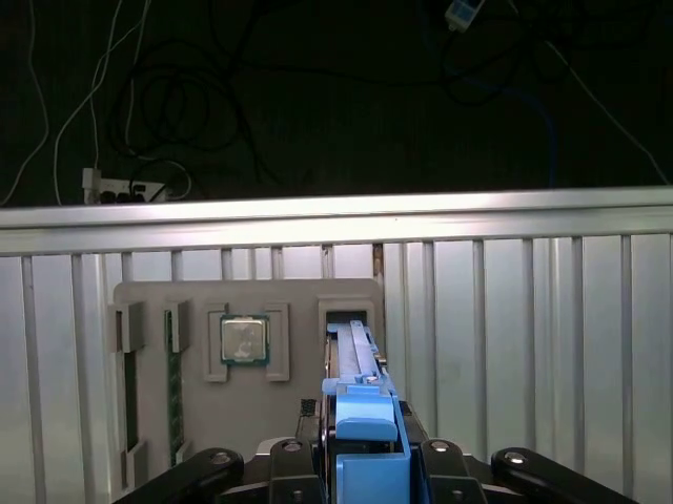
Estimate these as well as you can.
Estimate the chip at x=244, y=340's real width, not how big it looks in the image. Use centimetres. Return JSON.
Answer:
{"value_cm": 3.6}
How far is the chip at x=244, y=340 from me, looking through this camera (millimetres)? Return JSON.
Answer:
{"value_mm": 308}
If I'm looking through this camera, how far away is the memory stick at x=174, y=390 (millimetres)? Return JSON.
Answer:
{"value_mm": 305}
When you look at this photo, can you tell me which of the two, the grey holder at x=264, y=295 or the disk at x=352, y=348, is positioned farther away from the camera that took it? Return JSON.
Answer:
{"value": "grey holder"}
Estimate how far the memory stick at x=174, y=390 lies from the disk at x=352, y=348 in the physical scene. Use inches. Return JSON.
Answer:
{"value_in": 6.8}
